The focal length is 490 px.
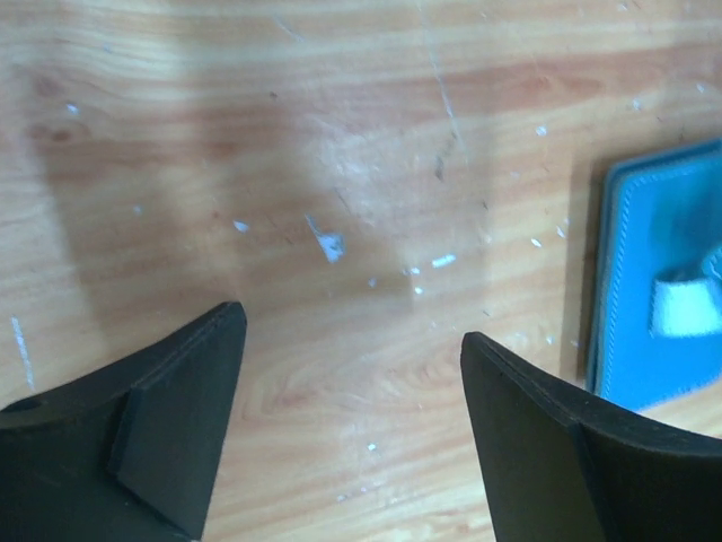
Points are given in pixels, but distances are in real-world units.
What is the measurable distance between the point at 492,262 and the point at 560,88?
2.44 inches

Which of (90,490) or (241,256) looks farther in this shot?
(241,256)

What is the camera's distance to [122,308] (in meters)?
0.14

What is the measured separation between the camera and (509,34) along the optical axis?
150 mm

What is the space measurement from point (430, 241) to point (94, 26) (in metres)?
0.11

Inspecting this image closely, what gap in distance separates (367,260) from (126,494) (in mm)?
98

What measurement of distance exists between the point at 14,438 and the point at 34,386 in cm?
10.1

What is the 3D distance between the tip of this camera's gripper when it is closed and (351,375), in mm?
31

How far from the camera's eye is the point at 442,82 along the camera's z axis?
14.8 centimetres

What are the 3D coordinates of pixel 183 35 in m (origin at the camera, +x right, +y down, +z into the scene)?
(-0.045, -0.059, 0.121)

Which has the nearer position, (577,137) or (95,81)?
(95,81)

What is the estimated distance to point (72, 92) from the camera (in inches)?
4.60

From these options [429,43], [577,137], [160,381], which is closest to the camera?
[160,381]

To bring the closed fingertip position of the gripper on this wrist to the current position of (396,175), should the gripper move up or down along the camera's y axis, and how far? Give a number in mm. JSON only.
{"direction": "up", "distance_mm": 50}

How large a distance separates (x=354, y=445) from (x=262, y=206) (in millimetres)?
101

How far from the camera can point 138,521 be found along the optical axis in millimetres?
88

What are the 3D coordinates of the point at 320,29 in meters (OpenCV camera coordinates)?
(-0.011, -0.065, 0.131)

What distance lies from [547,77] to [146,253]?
0.447 feet

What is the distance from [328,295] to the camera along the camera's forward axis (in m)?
0.16

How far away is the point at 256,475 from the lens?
17.7cm

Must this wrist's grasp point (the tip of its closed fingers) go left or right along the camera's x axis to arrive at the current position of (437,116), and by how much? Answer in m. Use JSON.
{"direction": "right", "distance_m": 0.028}

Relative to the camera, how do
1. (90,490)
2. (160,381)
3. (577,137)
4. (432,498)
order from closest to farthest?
1. (90,490)
2. (160,381)
3. (577,137)
4. (432,498)

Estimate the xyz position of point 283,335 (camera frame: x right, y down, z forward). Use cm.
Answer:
(-2.6, 2.1, 16.0)

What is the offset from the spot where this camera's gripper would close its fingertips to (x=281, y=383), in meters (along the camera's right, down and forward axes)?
(-0.022, 0.018, 0.017)

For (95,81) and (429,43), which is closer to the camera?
(95,81)

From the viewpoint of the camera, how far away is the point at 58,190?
123mm

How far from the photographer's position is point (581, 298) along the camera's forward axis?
0.654 ft
